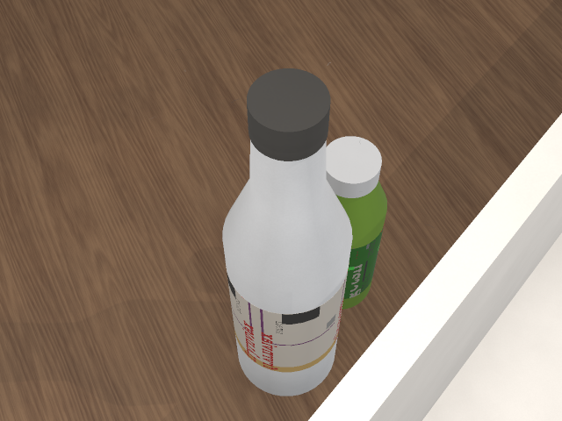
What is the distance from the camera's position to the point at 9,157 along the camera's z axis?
54.1cm

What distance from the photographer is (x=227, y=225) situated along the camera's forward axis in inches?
13.27

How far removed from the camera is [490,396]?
44.1 centimetres

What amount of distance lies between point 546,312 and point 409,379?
262 mm

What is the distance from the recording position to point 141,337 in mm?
465

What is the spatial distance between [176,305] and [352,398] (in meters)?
0.273

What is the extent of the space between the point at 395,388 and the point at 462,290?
0.128 feet

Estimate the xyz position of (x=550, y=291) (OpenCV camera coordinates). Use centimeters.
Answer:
(17.2, 5.2, 47.8)

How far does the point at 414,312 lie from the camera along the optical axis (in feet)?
0.765

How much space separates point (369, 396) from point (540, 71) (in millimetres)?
439

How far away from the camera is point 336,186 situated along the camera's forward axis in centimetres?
37.6

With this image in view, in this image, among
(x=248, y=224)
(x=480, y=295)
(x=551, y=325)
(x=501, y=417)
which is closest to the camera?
(x=480, y=295)

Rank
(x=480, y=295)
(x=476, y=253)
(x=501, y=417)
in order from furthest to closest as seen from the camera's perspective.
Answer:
(x=501, y=417)
(x=480, y=295)
(x=476, y=253)

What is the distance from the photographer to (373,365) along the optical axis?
0.224 meters

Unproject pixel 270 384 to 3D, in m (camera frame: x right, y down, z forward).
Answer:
(-0.006, 0.101, 0.432)

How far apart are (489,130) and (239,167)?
188mm

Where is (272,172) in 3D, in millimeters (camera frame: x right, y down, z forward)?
(-3, -14, 281)

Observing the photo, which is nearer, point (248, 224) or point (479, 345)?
point (248, 224)

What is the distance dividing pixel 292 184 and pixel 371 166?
10.0 cm

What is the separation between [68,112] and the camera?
0.564 m

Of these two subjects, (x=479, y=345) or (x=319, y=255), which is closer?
(x=319, y=255)

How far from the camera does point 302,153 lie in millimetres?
270

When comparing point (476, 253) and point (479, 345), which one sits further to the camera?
point (479, 345)
